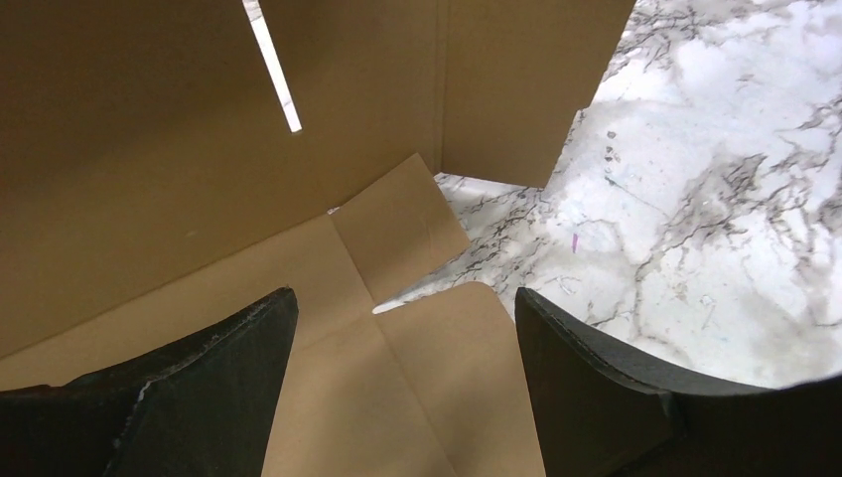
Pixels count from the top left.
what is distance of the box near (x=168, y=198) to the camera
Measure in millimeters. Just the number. 170
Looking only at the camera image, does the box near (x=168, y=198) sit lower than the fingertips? no
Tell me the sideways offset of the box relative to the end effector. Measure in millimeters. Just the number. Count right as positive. -95
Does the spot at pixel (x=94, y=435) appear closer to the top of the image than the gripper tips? no
